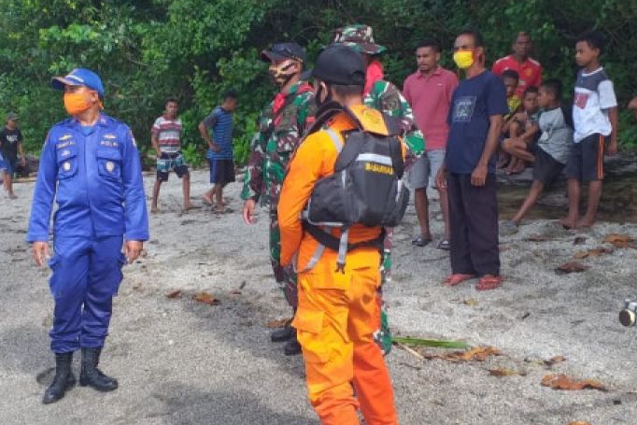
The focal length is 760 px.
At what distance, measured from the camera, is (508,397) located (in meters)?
4.15

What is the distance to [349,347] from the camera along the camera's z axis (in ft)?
10.5

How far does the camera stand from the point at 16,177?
51.1 ft

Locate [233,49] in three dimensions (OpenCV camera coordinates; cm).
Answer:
(-163, -313, 1448)

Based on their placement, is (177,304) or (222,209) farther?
(222,209)

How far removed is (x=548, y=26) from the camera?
10.3m

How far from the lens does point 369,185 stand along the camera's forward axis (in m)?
3.09

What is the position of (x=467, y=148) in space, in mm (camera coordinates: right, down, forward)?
(1085, -474, 5784)

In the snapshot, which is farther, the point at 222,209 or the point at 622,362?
the point at 222,209

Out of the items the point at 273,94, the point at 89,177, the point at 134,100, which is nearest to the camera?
the point at 89,177

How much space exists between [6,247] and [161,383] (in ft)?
18.2

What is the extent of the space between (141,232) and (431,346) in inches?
77.7

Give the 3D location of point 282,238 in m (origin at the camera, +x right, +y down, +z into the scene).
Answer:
(-0.16, 0.11, 3.25)

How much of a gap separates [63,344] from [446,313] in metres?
2.70

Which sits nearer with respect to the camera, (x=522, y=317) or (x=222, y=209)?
(x=522, y=317)

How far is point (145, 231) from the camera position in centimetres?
458

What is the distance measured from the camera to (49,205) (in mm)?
4420

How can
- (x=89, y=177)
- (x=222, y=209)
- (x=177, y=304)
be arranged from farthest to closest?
(x=222, y=209) > (x=177, y=304) > (x=89, y=177)

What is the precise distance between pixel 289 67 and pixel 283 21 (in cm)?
975

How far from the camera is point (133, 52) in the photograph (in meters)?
17.0

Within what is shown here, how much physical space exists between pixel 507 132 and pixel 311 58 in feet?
18.3

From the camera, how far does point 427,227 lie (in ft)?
24.1

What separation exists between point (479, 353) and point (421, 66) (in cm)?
278
